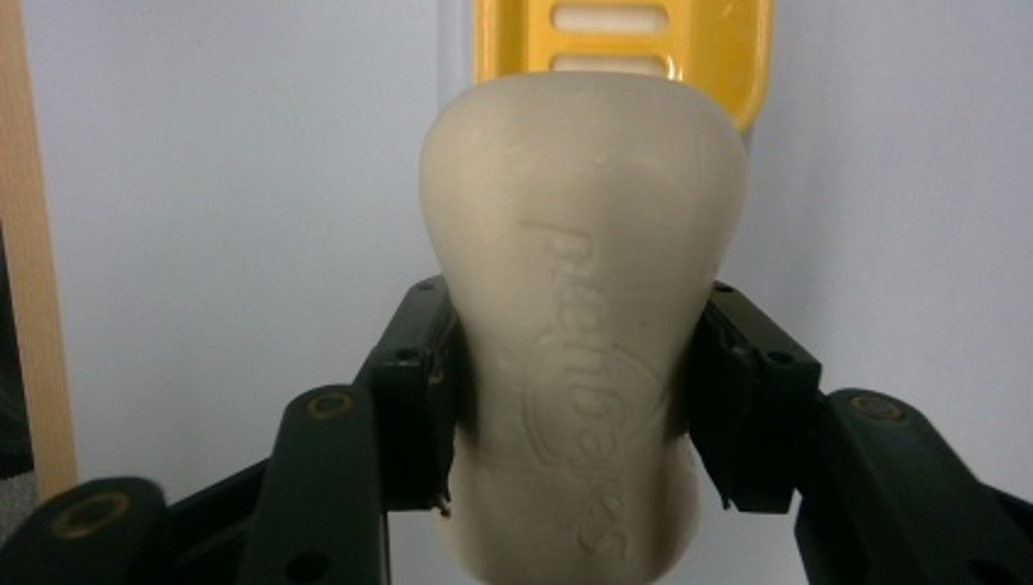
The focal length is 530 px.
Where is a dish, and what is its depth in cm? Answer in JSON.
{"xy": [627, 49], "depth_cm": 18.8}
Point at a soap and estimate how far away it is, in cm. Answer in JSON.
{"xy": [581, 320], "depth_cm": 6.8}
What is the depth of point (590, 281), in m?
0.067
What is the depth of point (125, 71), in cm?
18.8
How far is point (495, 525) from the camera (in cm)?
8.2
